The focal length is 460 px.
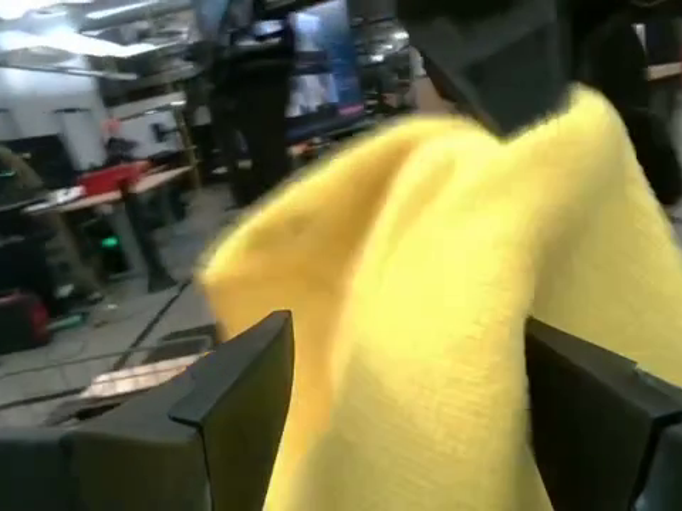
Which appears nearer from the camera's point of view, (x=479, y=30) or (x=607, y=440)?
(x=607, y=440)

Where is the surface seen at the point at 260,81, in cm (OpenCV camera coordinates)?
(-8.0, -17.4, 46.5)

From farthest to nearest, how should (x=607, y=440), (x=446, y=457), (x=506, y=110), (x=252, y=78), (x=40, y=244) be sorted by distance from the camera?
(x=40, y=244), (x=252, y=78), (x=506, y=110), (x=446, y=457), (x=607, y=440)

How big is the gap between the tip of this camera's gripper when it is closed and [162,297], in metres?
3.980

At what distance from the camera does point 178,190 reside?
5.336m

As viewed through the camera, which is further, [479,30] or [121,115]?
[121,115]

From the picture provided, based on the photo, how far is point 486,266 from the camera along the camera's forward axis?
3.94 inches

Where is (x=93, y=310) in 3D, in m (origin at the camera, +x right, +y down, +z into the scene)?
(-2.035, 0.451, 3.830)

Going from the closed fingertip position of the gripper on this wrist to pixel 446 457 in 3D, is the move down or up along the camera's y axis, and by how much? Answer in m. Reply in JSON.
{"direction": "down", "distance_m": 0.019}

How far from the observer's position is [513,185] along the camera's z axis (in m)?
0.104

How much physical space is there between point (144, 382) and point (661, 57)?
9.182 feet

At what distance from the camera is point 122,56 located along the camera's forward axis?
505.6 centimetres

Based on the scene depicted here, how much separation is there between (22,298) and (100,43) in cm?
312.8

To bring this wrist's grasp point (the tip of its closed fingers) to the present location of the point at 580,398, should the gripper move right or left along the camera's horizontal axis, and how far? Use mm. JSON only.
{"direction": "right", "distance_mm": 25}

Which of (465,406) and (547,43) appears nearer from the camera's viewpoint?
(465,406)

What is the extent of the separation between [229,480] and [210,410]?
1.3 cm

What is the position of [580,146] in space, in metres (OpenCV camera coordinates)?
(0.054, -0.025, 0.102)

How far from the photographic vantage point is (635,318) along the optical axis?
10.5 centimetres

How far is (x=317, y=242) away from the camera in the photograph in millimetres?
139

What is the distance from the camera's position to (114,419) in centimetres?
6.1

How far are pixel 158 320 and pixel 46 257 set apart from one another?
1.214 m

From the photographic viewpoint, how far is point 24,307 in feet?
10.722

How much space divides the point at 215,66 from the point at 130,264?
178.71 inches

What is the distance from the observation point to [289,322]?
101 mm

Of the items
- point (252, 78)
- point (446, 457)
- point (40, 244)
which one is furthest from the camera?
point (40, 244)

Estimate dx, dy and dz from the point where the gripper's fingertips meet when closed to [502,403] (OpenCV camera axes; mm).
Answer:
(18, 9, -20)

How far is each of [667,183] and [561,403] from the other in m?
0.138
